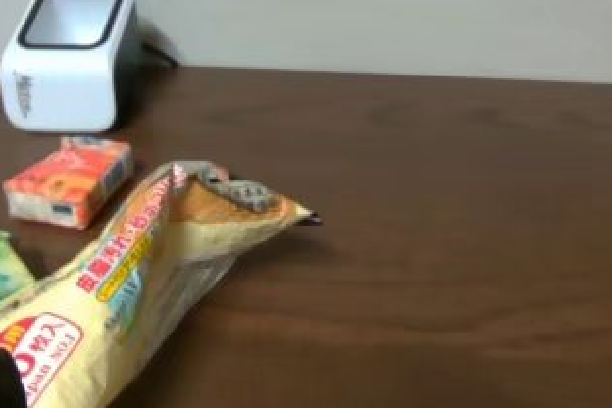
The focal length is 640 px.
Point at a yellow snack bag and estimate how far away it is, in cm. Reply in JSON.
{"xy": [81, 328], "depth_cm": 23.4}
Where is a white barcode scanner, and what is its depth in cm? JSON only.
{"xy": [73, 50], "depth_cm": 47.7}
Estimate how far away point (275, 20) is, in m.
0.59
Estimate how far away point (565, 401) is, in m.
0.29
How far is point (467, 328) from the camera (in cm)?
32.9
